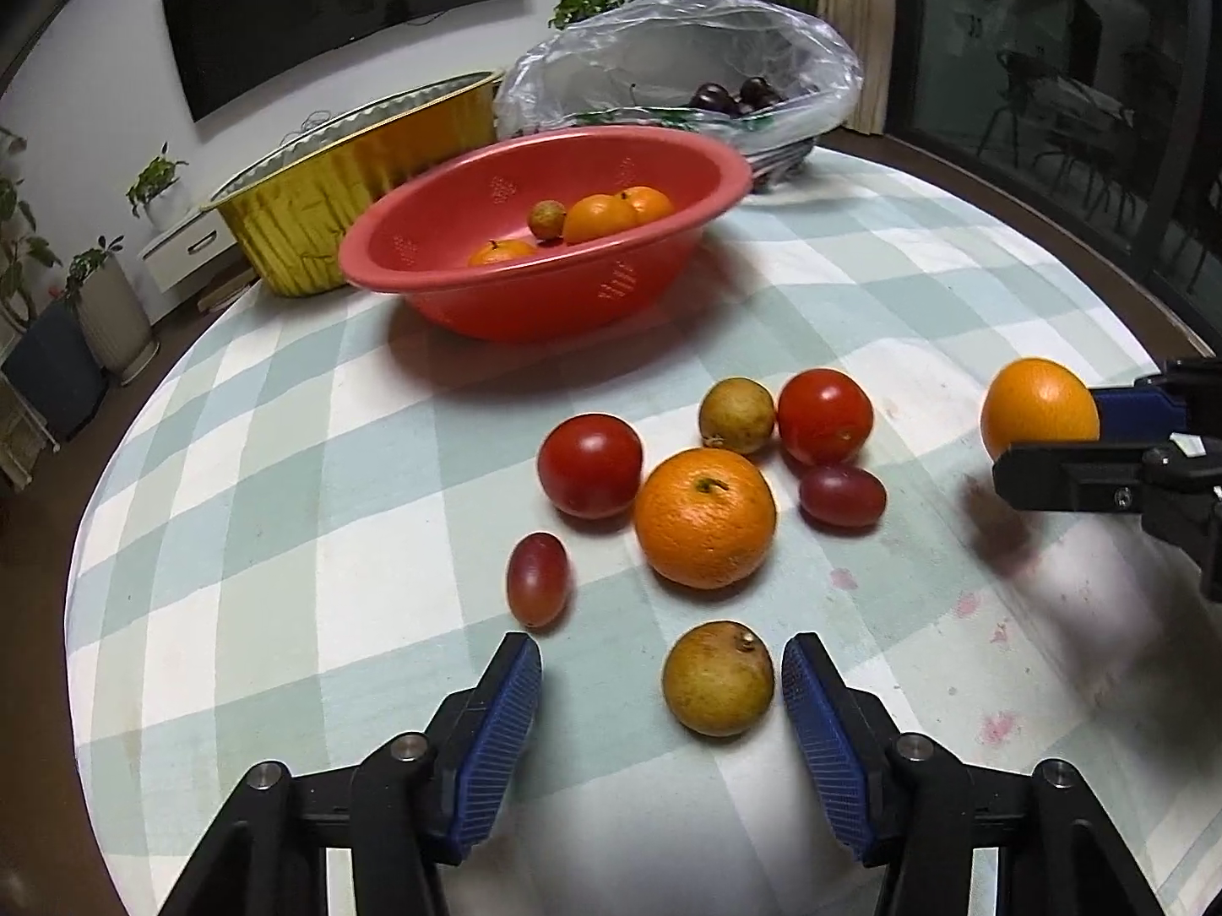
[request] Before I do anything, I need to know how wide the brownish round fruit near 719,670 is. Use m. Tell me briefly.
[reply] Measured across, the brownish round fruit near 719,670 comes to 0.025m.
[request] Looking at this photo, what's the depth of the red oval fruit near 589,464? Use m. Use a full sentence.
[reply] The red oval fruit near 589,464 appears at a camera distance of 0.144m.
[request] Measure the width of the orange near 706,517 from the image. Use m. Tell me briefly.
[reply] The estimated width of the orange near 706,517 is 0.036m.
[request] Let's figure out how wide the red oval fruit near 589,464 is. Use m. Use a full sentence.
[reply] Side to side, the width of the red oval fruit near 589,464 is about 0.030m.
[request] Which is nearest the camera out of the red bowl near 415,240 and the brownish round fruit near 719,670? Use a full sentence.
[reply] Weighing the red bowl near 415,240 against the brownish round fruit near 719,670 for camera distance, the nearer is the brownish round fruit.
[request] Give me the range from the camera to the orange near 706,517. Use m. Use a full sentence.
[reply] The camera sees the orange near 706,517 at a depth of 0.129m.
